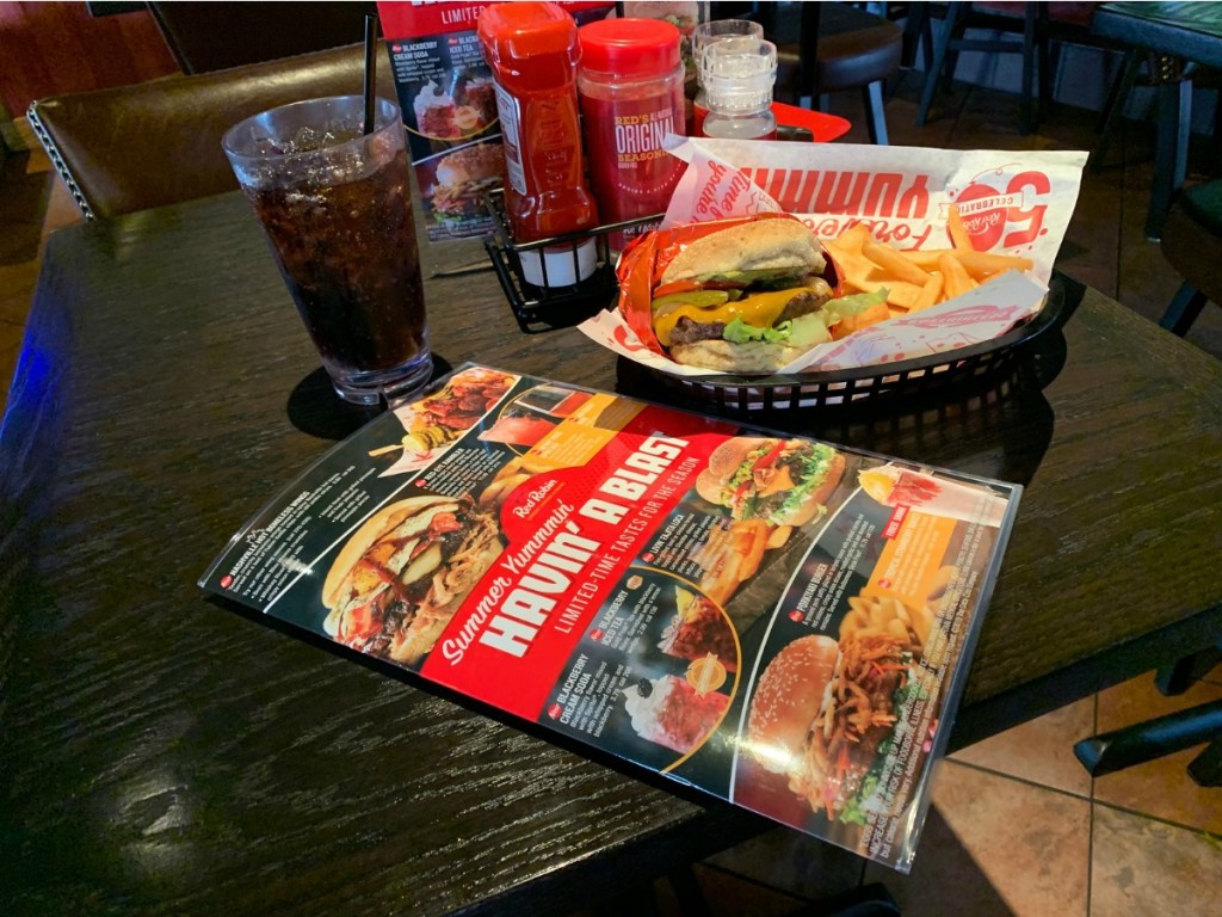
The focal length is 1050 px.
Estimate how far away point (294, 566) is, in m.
0.452
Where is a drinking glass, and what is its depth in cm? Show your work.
Pixel: (343, 238)
Edges: (298, 103), (394, 399)
Size in pixels = sqrt((394 - 298)^2 + (399 - 103)^2) = 311 px
Actual size: about 15.8 cm
Depth = focal length * actual size / size in pixels = 1050 * 15.8 / 311 = 53.3 cm
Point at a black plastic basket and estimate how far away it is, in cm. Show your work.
Pixel: (866, 376)
Edges: (658, 395), (1072, 311)
Size in pixels = sqrt((1072 - 658)^2 + (395 - 311)^2) = 422 px
Actual size: about 20.7 cm
Depth = focal length * actual size / size in pixels = 1050 * 20.7 / 422 = 51.5 cm
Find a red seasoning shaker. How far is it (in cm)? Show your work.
Pixel: (630, 116)
Edges: (621, 248), (628, 18)
Size in pixels = sqrt((628 - 621)^2 + (248 - 18)^2) = 230 px
Actual size: about 13.0 cm
Depth = focal length * actual size / size in pixels = 1050 * 13.0 / 230 = 59.3 cm
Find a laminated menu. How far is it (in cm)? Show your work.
Pixel: (652, 591)
Edges: (272, 499), (963, 664)
Size in pixels = sqrt((963 - 272)^2 + (664 - 499)^2) = 710 px
Actual size: about 29.3 cm
Depth = focal length * actual size / size in pixels = 1050 * 29.3 / 710 = 43.3 cm
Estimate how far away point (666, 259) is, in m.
0.553
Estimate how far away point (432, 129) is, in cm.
66.8
